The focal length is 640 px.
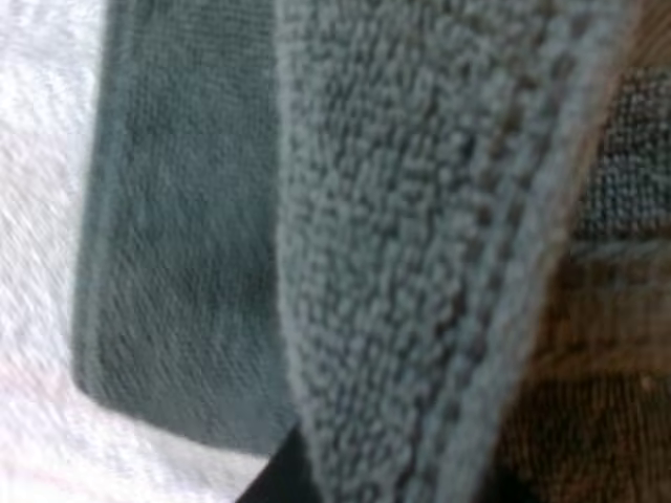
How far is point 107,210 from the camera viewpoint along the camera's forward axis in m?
0.152

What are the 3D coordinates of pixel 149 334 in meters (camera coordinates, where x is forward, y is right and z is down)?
(0.156, -0.047, 0.018)

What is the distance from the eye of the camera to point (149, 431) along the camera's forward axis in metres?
0.198

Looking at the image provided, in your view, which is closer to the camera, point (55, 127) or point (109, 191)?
point (109, 191)

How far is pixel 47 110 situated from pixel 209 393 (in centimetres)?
9.3

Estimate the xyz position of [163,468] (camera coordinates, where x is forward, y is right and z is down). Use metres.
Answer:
(0.200, -0.056, 0.065)

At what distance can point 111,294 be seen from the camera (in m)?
0.155

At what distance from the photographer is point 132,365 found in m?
0.160

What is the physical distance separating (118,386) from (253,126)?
0.075m

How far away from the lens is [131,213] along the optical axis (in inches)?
5.90

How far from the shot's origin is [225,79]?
13.9cm

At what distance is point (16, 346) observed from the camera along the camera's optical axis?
202 mm

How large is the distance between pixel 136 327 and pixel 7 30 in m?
0.094

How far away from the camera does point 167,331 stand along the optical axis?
0.155 m

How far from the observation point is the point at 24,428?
210 millimetres

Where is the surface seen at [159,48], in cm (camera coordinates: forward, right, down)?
(14.2, -4.0, -4.7)

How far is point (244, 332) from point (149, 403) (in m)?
0.036

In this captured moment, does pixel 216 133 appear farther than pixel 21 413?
No

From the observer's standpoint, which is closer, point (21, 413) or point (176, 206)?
point (176, 206)

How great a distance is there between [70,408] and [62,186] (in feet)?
0.232

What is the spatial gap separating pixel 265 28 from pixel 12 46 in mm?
90
